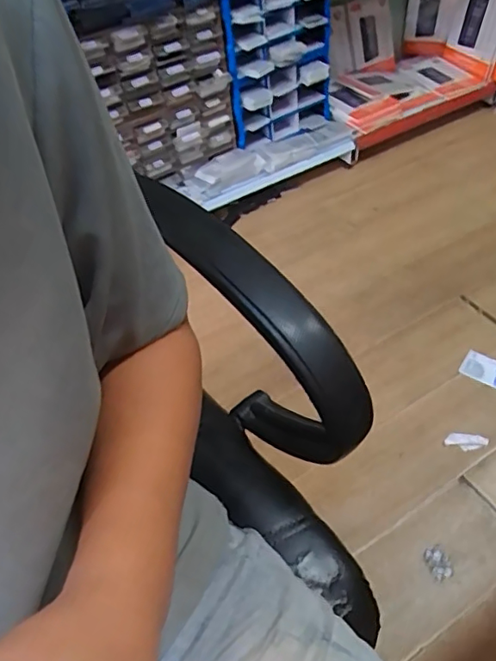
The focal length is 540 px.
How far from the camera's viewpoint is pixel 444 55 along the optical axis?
6.639 feet

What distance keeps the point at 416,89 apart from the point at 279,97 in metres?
0.51

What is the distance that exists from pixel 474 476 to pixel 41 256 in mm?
1033

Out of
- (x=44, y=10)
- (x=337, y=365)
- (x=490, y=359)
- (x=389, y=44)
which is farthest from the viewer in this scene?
(x=389, y=44)

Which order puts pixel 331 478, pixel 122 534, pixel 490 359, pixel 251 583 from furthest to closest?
pixel 490 359 > pixel 331 478 > pixel 251 583 > pixel 122 534

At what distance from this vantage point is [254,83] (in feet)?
5.33

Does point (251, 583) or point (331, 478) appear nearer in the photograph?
point (251, 583)

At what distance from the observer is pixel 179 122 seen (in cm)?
154.3

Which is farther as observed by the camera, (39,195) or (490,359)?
(490,359)

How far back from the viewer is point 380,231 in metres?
1.55

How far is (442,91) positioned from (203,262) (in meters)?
1.79

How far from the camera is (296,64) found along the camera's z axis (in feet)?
5.30

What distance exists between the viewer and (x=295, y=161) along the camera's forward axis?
5.418 ft

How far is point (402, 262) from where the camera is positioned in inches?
58.59

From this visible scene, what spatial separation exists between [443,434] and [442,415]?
0.05 meters

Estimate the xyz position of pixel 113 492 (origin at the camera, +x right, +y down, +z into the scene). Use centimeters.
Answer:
(-7.2, 8.7, 28.8)

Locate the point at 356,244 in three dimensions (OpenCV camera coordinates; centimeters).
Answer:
(30.9, -24.3, 152.5)

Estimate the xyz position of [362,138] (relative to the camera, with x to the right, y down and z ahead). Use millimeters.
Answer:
(375, -625, 1781)

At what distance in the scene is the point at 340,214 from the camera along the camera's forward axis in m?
1.65

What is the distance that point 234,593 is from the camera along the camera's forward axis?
391 millimetres

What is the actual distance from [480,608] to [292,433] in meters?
0.59

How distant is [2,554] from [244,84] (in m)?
1.60

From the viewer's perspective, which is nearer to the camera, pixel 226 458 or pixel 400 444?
pixel 226 458
